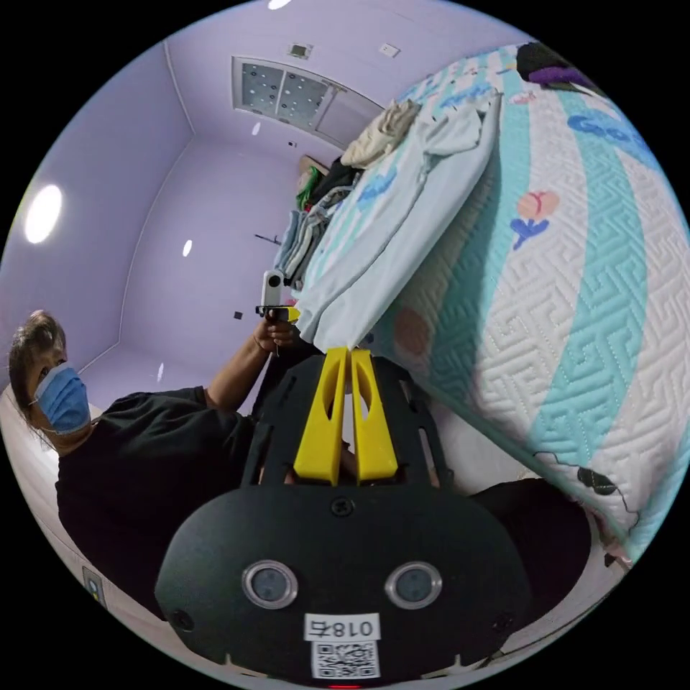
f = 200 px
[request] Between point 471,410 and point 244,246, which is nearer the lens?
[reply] Point 471,410
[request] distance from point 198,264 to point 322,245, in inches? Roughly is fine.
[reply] 104 inches
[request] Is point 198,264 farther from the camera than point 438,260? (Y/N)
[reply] Y
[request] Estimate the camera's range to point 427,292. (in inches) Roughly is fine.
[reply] 10 inches
